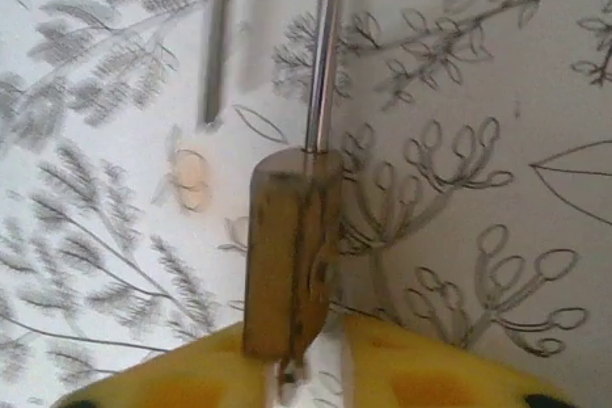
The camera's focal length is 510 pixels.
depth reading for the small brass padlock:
75 mm
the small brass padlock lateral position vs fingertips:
2 mm to the left
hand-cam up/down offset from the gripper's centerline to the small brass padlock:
35 mm up
